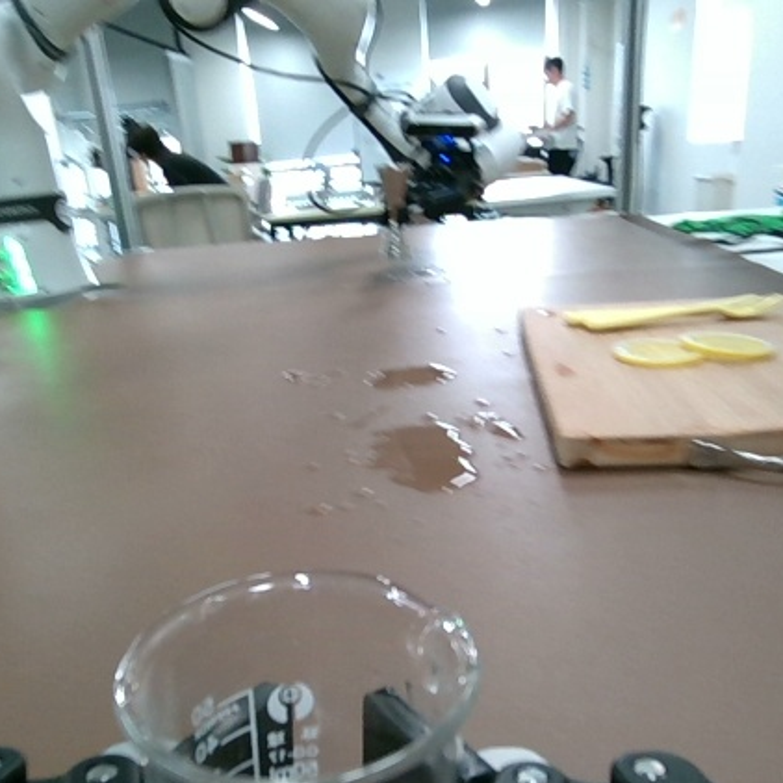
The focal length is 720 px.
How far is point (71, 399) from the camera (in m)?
0.561
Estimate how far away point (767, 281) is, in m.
0.778
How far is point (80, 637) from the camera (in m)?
0.263
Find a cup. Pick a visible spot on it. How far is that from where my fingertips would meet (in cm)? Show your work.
Where the fingertips would meet: at (334, 710), depth ~ 16.4 cm
Cup: at (271, 696), depth ~ 14.6 cm
Ahead = object depth - fingertip depth = 14.6 - 16.4 = -1.8 cm
Right of the fingertips ~ -1.2 cm
Down from the fingertips ~ -0.9 cm
Total distance = sqrt(ahead**2 + right**2 + down**2) = sqrt((-1.8)**2 + (-1.2)**2 + (-0.9)**2) = 2.3 cm
